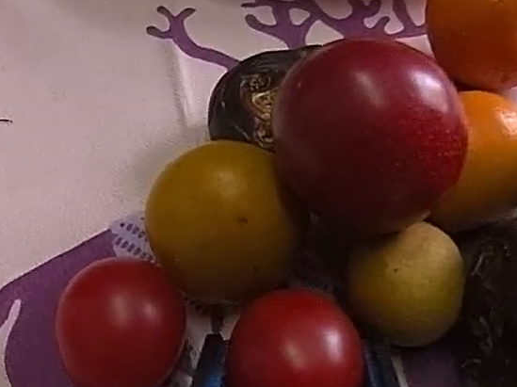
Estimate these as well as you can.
**Question:** I'm curious how wide the large red fruit located at (371,129) is. Give it in centimeters. Just the number.
**Answer:** 3.7

**Question:** Depth of the dark passion fruit located at (240,111) from the viewer (centimeters)? Just the number.
**Answer:** 15.1

